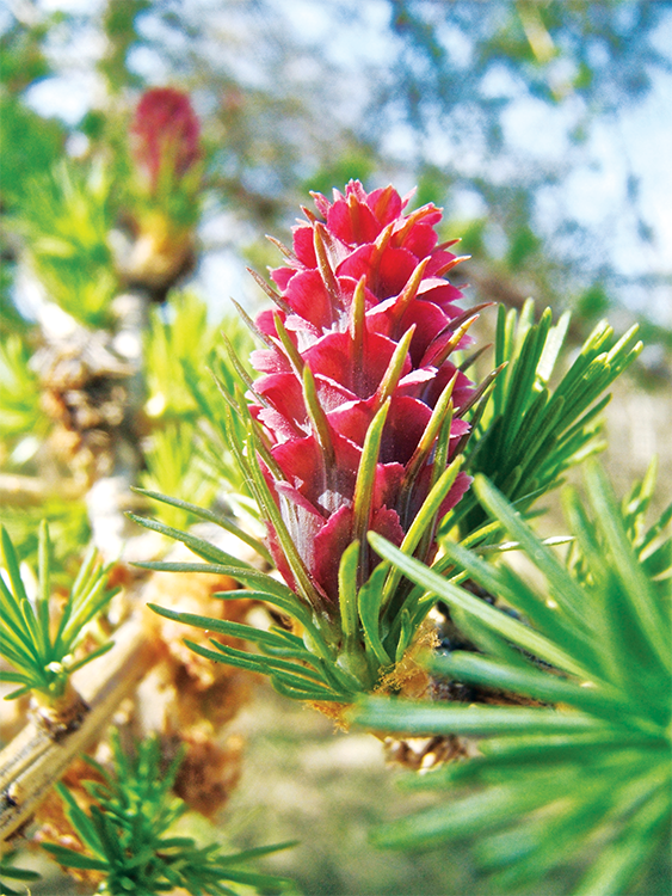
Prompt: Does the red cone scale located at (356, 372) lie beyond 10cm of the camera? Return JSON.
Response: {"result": false}

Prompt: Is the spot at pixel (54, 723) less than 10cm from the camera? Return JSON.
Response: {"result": true}

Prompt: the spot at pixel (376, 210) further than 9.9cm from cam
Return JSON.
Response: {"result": false}

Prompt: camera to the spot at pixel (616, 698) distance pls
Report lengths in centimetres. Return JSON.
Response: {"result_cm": 3.1}

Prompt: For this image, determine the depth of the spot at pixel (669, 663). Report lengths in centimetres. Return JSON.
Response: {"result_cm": 3.1}

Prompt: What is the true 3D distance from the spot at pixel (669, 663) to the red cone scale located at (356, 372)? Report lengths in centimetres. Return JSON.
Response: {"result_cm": 2.4}

